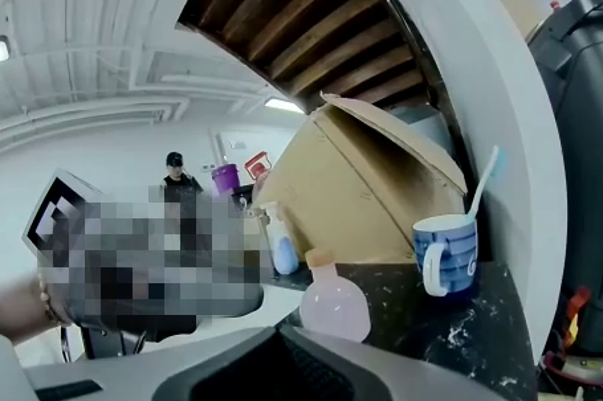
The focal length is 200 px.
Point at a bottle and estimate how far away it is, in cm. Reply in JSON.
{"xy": [335, 309], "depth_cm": 19.1}
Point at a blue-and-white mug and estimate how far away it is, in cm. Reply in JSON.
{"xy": [444, 256], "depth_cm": 18.2}
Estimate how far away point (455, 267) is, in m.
0.179
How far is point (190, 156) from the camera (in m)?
2.523
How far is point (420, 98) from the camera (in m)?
1.675
